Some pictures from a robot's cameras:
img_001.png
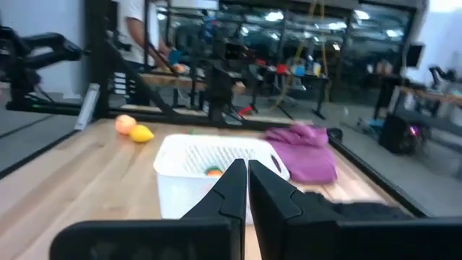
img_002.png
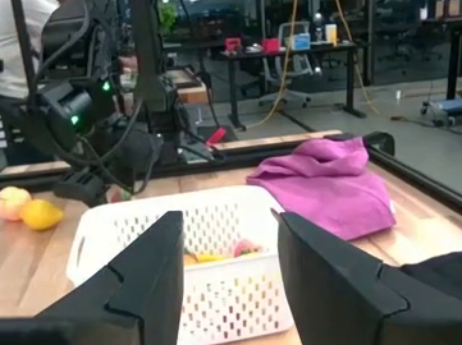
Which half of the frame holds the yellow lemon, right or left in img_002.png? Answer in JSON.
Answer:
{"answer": "left"}
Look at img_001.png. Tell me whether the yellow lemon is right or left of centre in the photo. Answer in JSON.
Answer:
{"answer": "left"}
